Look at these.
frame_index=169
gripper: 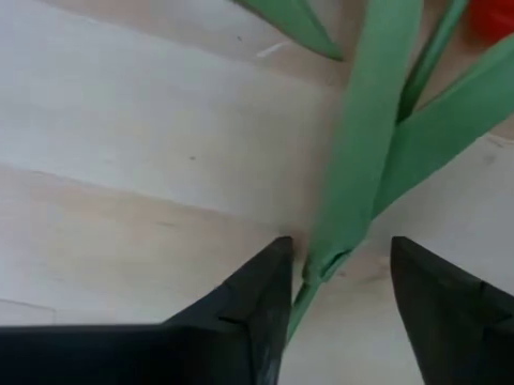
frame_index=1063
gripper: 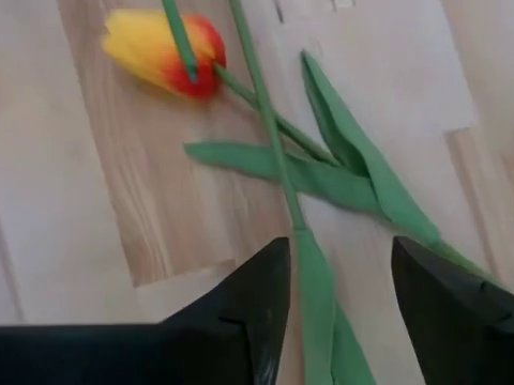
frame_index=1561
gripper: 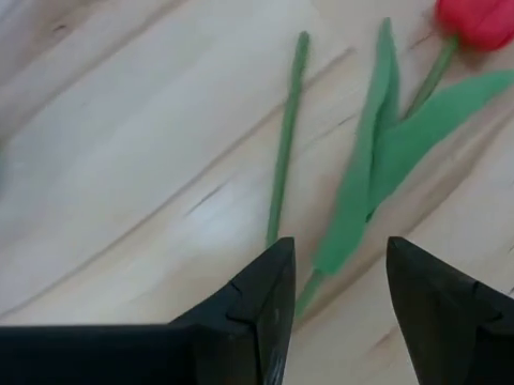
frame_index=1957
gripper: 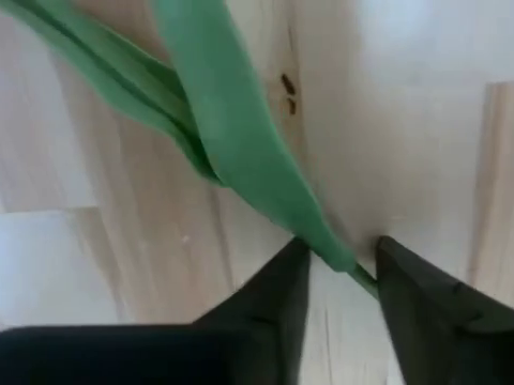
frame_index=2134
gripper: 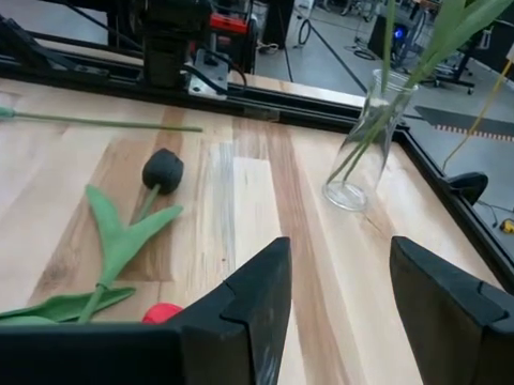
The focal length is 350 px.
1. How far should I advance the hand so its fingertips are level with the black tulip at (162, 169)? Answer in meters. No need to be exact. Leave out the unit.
0.21
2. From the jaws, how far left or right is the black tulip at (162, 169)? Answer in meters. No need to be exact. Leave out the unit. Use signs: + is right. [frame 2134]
-0.14
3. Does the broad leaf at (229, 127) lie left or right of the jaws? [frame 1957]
left
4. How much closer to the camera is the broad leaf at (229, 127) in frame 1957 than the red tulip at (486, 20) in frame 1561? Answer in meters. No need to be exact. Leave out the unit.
0.04
